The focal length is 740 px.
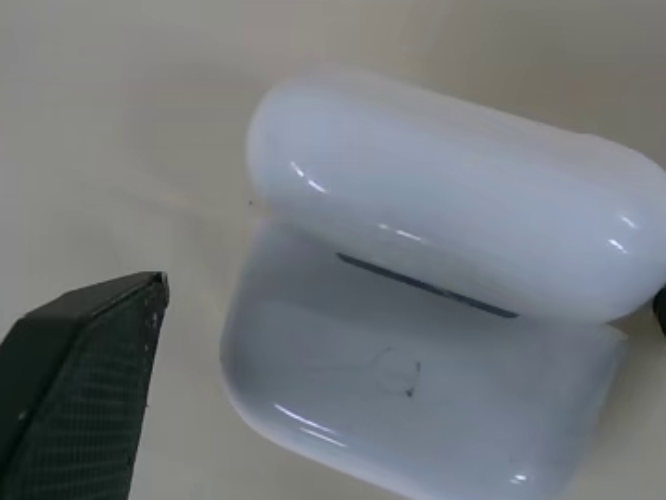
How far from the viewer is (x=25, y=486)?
0.202ft

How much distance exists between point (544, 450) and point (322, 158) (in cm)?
4.5

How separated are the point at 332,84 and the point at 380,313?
2.8 centimetres

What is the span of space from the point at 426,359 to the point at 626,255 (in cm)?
2.7

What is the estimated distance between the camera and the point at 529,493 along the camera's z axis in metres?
0.092

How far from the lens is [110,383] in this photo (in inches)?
3.21

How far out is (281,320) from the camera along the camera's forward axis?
0.315 ft

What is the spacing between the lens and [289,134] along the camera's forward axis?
0.276ft

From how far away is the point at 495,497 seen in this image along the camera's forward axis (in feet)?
0.303

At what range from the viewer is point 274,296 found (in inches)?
3.85

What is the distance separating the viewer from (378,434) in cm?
9.3

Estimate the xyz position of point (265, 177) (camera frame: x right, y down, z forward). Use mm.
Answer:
(-8, -9, 87)

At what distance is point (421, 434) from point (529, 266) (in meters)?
0.028

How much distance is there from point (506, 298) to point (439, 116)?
2.1cm

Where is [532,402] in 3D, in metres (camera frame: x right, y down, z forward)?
(0.024, 0.019, 0.088)

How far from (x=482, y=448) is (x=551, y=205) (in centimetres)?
3.4

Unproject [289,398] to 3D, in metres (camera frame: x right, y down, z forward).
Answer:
(-0.006, 0.020, 0.100)

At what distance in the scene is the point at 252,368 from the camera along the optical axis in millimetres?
100
